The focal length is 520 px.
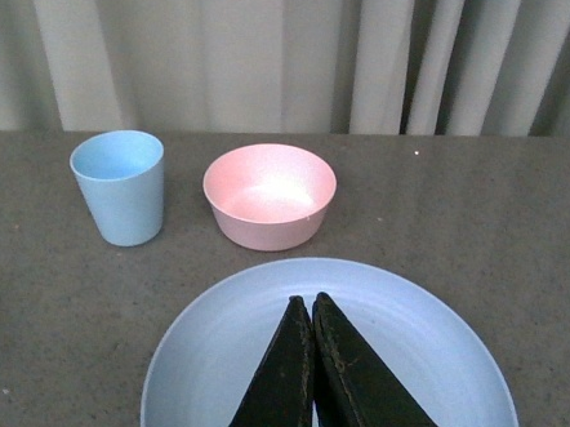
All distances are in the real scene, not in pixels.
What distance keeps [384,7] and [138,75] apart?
0.282 m

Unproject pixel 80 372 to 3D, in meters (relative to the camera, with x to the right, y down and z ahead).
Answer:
(-0.141, 0.109, 0.352)

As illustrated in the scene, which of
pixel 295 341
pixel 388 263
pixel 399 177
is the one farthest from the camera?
pixel 399 177

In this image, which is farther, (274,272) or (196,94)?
(196,94)

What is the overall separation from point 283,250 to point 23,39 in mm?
393

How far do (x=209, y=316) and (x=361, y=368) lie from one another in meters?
0.295

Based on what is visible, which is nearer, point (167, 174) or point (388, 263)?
point (388, 263)

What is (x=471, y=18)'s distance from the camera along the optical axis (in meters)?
0.535

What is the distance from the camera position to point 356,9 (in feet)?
1.788

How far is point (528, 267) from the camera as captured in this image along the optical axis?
0.444 m

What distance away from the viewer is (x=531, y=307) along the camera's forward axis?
409mm

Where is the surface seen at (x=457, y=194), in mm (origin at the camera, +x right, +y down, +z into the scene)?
(174, -20, 526)

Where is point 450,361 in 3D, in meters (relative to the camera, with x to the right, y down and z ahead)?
(0.109, 0.098, 0.346)

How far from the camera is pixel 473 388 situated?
1.082 ft

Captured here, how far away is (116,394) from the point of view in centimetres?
33.9

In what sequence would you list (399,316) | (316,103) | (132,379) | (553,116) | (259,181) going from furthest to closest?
(553,116), (316,103), (259,181), (399,316), (132,379)

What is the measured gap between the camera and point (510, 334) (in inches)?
15.27

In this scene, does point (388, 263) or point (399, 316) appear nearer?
point (399, 316)

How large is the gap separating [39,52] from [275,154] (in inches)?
12.13

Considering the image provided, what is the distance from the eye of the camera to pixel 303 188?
0.497 metres

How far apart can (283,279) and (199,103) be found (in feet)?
0.996

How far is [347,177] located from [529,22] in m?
0.253

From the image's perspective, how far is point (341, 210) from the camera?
0.498m
